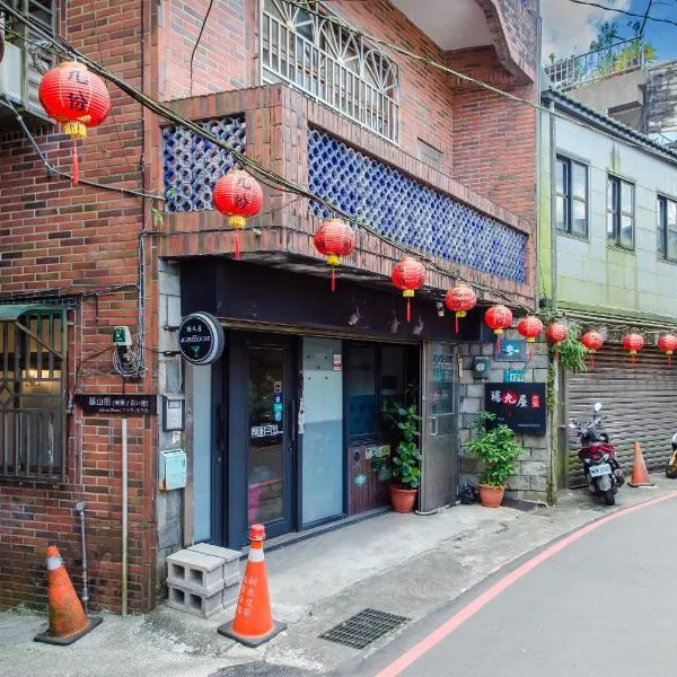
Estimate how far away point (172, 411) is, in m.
6.230
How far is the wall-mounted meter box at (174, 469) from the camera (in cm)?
612.5
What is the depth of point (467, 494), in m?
10.789
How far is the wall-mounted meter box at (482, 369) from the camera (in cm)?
1104.7
